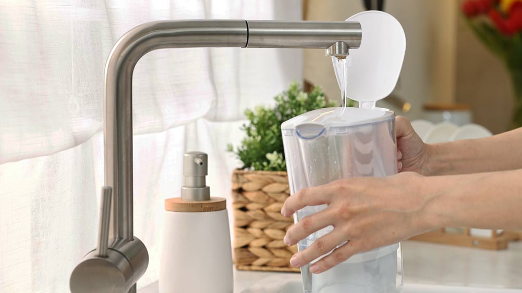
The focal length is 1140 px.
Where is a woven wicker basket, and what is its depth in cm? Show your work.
Position in the image: (261, 220)
Edge pixels: (256, 170), (266, 270)
Span in the image = √((266 − 256)² + (270 − 170)²) = 100 px
Physical span ≈ 13.4 cm
Depth = focal length × physical span ÷ span in the image = 1140 × 13.4 ÷ 100 = 152.8 cm
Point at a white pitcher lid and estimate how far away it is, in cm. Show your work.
Position in the image: (334, 119)
Edge pixels: (281, 127), (391, 112)
Span in the image = √((391 − 281)² + (127 − 112)²) = 111 px
Physical span ≈ 10.8 cm
Depth = focal length × physical span ÷ span in the image = 1140 × 10.8 ÷ 111 = 110.9 cm
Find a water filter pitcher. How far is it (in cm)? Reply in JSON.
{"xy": [366, 274], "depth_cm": 111.6}
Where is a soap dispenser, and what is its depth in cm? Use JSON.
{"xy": [195, 245], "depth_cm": 132.6}
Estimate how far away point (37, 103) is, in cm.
122.9
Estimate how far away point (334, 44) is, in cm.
113.0
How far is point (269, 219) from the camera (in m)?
1.535
